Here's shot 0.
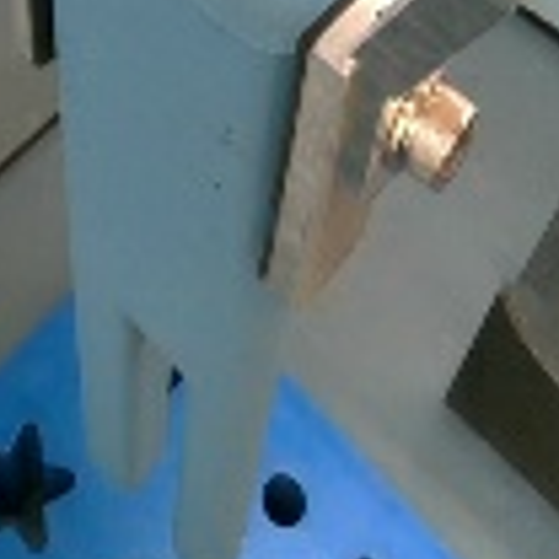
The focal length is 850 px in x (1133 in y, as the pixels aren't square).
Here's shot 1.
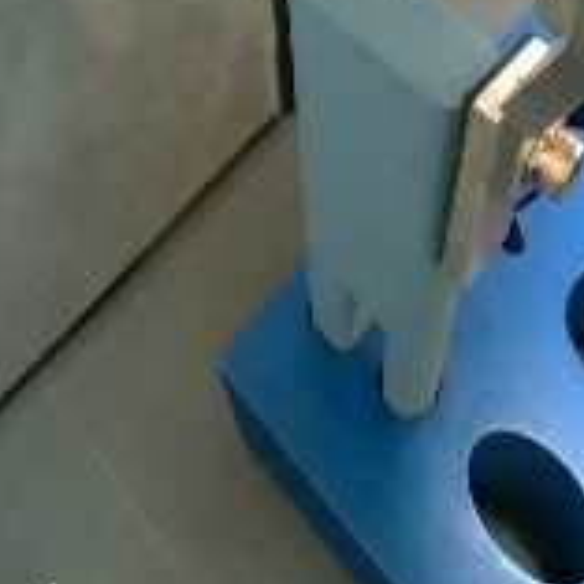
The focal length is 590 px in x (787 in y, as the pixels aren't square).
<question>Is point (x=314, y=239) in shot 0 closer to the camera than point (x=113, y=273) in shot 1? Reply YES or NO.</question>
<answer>YES</answer>
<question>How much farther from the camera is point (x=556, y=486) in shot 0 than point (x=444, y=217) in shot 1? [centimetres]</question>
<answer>30.6 centimetres</answer>
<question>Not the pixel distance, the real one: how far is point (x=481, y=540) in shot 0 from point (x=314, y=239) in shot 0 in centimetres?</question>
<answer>approx. 32.3 centimetres</answer>
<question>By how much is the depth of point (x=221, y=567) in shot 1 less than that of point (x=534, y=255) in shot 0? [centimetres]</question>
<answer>24.2 centimetres</answer>
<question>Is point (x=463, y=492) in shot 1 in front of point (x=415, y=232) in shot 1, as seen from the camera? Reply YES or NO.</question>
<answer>NO</answer>
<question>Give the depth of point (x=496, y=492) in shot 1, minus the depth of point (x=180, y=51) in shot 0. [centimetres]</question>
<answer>9.6 centimetres</answer>
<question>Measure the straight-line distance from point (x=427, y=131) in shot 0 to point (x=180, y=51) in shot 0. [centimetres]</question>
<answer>approx. 3.9 centimetres</answer>
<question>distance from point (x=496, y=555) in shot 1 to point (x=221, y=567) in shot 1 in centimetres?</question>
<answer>approx. 11.4 centimetres</answer>
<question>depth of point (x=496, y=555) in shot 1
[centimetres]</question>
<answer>approx. 18.0 centimetres</answer>
